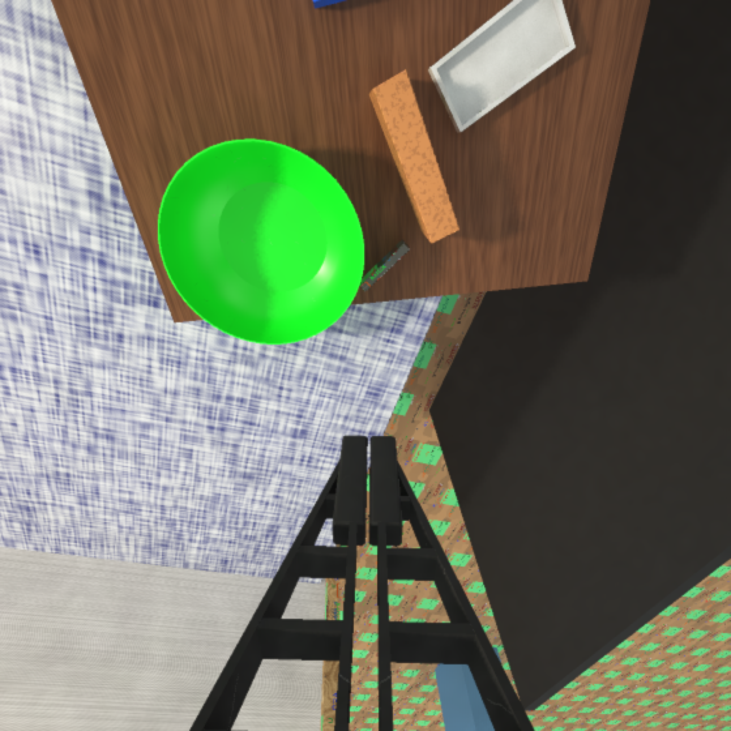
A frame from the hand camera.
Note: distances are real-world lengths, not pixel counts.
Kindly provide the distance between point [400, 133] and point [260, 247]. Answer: 0.165 m
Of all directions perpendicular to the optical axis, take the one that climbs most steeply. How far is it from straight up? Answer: 59 deg
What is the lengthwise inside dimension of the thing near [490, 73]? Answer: 0.094 m
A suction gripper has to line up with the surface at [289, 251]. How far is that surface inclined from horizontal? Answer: 0 deg
